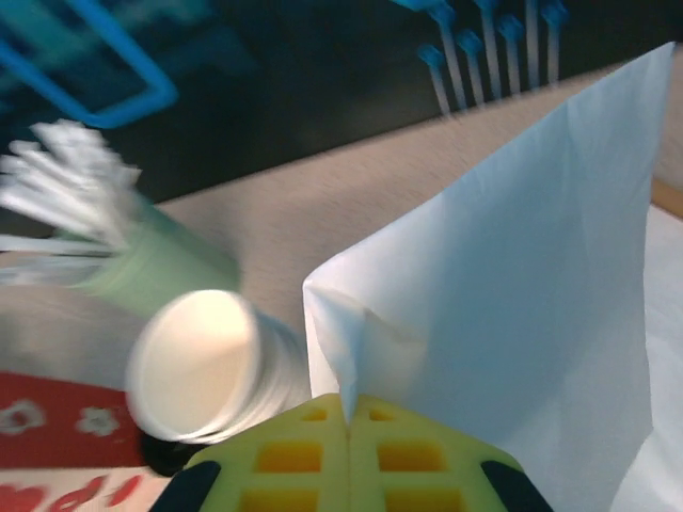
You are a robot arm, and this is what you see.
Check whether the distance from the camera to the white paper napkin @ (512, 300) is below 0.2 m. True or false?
true
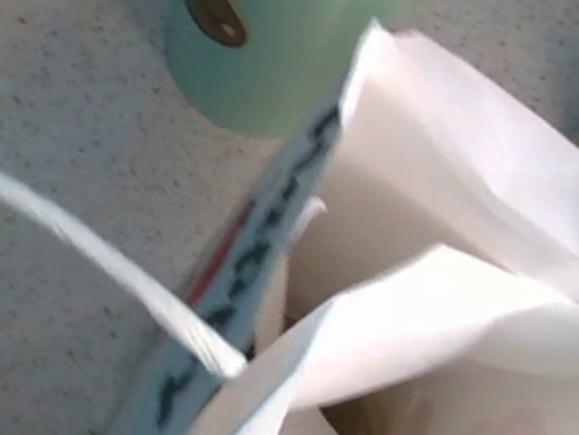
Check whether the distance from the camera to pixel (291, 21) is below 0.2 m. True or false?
false
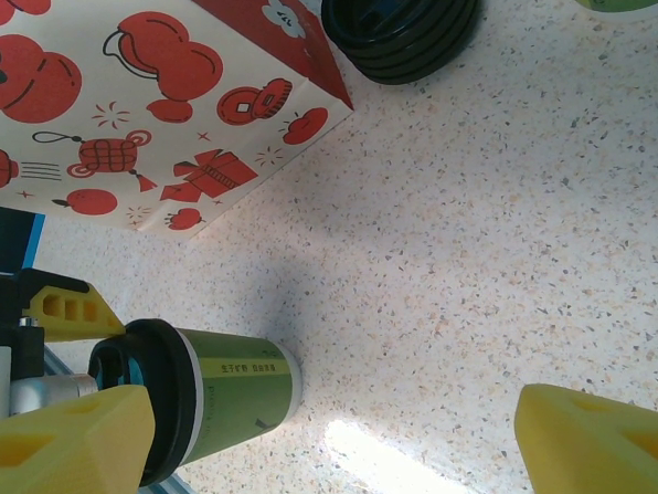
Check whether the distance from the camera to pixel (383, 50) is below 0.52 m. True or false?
true
